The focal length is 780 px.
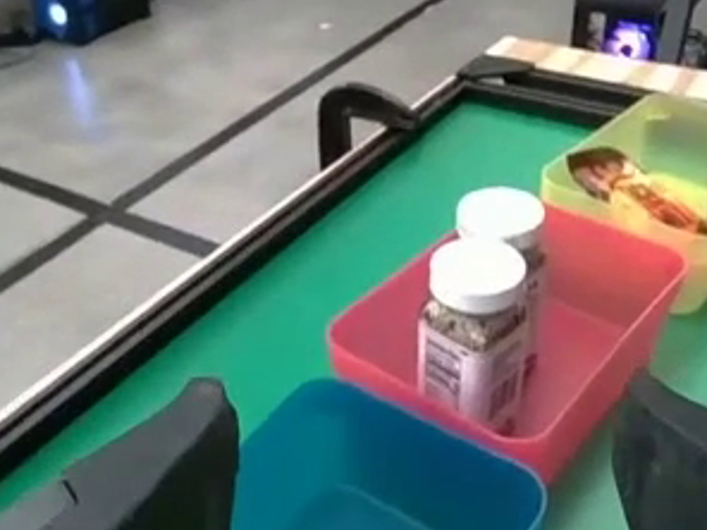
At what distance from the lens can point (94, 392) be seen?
482mm

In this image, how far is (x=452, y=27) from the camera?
151.96 inches

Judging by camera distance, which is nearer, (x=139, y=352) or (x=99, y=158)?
(x=139, y=352)

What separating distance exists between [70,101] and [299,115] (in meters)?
1.009

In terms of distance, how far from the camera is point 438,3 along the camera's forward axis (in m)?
4.185

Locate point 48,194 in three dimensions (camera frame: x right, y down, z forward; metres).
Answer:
(-1.025, -0.236, 2.602)

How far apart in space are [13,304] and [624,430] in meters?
2.197

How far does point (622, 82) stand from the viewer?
897 mm

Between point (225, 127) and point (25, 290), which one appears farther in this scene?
point (225, 127)

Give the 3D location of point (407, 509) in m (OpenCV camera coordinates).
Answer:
(0.028, 0.129, 0.404)

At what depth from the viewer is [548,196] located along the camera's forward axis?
55.2 cm

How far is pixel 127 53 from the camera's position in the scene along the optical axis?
371.6cm

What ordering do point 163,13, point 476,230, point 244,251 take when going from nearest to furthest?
point 476,230 < point 244,251 < point 163,13

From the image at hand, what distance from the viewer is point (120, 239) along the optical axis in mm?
2325

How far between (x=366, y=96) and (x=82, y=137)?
8.001ft

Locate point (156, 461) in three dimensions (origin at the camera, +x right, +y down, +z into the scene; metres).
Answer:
(-0.020, 0.020, 0.077)

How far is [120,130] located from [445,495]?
286.6 centimetres

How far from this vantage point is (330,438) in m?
0.407

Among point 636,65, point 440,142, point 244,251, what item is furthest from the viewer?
point 636,65

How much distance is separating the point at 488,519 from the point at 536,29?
3.708 m

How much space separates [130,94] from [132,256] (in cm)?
131.7

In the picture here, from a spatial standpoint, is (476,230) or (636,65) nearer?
(476,230)

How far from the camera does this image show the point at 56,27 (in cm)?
377.9
